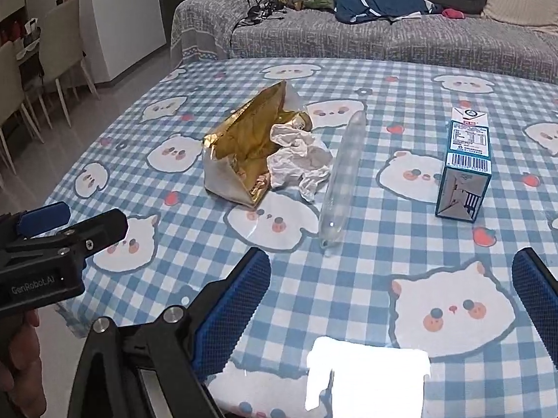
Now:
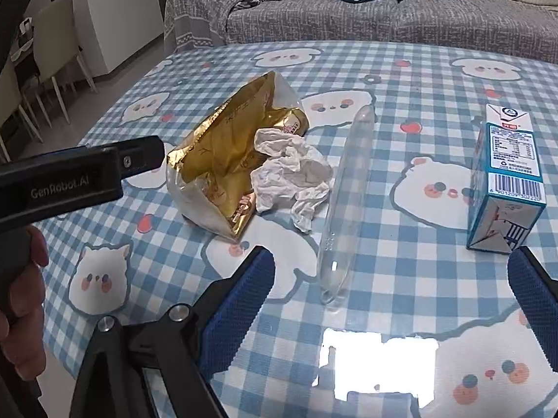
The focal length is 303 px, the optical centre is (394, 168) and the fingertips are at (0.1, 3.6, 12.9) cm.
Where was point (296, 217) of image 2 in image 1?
[303, 190]
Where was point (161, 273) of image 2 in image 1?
[188, 235]
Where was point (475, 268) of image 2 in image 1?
[442, 230]
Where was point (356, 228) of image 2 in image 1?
[349, 200]
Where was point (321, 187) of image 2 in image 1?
[323, 169]
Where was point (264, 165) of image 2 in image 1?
[277, 152]
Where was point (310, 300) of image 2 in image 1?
[312, 250]
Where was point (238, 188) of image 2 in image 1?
[255, 170]
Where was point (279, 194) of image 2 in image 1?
[290, 173]
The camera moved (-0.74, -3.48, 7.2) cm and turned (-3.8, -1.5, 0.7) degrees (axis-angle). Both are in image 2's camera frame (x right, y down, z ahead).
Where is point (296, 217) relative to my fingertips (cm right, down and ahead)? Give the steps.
Same point in image 1: (303, 190)
Lens distortion: small
Corrected for the turn = (303, 190) rotated by (3.8, 1.5, -0.7) degrees = (312, 171)
Parallax in y = 171 - 217 = -46 px
Pixels from centre = 171 - 168 = 3 px
Depth = (focal length * move down - pixels from centre * move ahead) / parallax = (303 * (-3.48) - 3 * 7.2) / (-46) = (-1054.44 - 21.6) / (-46) = -1076.04 / (-46) = 23.4 cm
Right of the camera ~ -7.9 cm
Down from the camera ~ 3.9 cm
From the fingertips = (right, down, depth) - fingertips = (-7.9, 3.9, 23.4) - (0.1, 3.6, 12.9) = (-8.0, 0.3, 10.5) cm
If I closed now, would that point be between the fingertips? no
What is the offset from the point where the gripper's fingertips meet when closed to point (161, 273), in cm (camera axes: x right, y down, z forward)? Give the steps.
Same point in image 1: (188, 235)
Lens distortion: too large to triangulate
Depth ~ 18.5 cm
Right of the camera ~ -19.3 cm
Down from the camera ~ 8.8 cm
From the fingertips = (right, down, depth) - fingertips = (-19.3, 8.8, 18.5) - (0.1, 3.6, 12.9) = (-19.4, 5.2, 5.6) cm
If I closed now, would that point be between the fingertips? no
